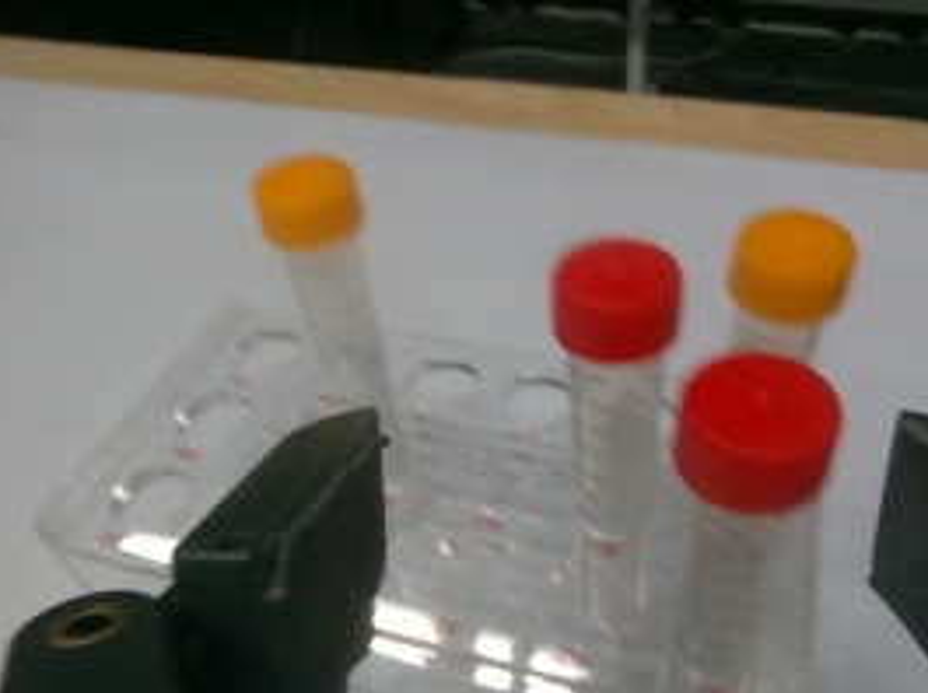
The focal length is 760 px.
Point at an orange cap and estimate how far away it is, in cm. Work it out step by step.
Position in the image: (796, 246)
Edge pixels: (738, 253), (846, 280)
Apparent size = √((846 - 738)² + (280 - 253)²) = 111 px
Physical size ≈ 1.8 cm
Distance from the camera = focal length · physical size / apparent size = 760 · 1.8 / 111 = 12.3 cm
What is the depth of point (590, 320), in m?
0.113
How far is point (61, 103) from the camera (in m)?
0.457
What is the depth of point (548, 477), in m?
0.171
